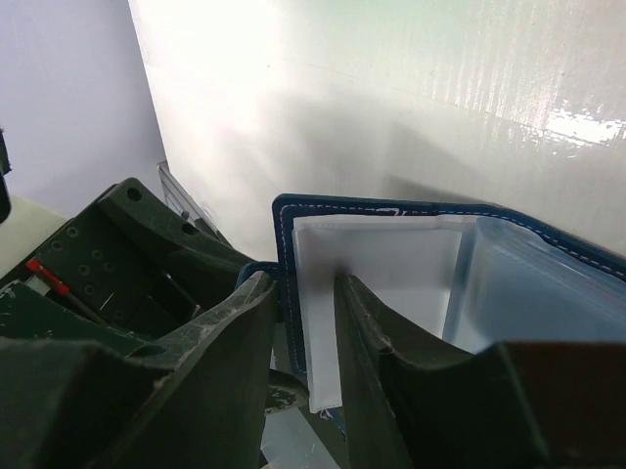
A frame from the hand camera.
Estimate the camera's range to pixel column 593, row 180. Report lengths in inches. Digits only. 3.9
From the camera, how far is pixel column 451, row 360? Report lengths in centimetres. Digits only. 6.5
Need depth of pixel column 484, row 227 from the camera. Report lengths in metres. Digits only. 0.131
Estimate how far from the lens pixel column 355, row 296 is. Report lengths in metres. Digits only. 0.110
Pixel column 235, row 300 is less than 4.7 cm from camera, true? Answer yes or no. no
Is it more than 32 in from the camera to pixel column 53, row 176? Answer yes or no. no
